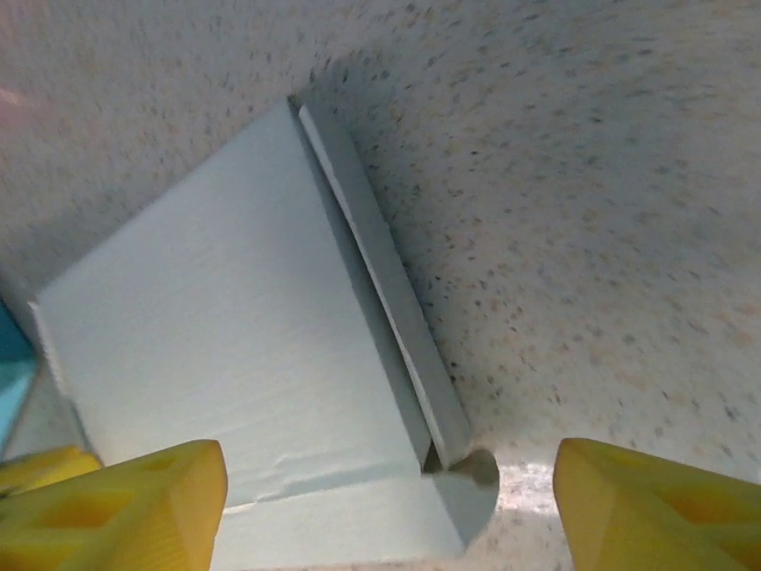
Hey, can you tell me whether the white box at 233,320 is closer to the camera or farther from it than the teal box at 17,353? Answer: Closer.
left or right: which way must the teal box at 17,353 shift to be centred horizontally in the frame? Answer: Right.
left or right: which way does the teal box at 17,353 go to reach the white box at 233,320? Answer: Right.
